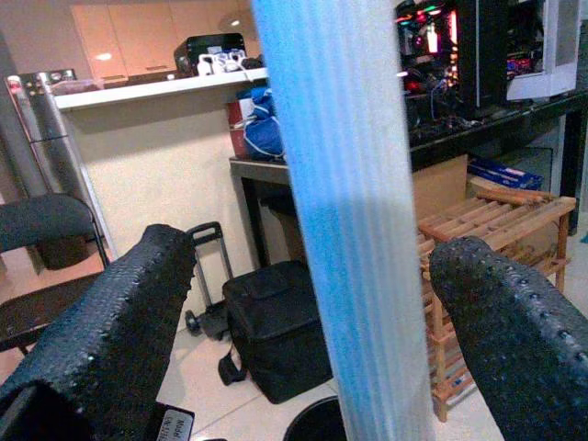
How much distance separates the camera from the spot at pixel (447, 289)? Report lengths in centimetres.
About 9.7 centimetres
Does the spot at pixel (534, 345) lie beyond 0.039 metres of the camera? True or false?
True
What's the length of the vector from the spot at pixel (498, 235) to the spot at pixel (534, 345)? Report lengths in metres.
About 1.011 metres
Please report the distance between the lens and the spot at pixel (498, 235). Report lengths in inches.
About 37.4 inches
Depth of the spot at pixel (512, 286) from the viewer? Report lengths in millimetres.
About 74 millimetres
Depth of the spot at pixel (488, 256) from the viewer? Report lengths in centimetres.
About 8.4 centimetres
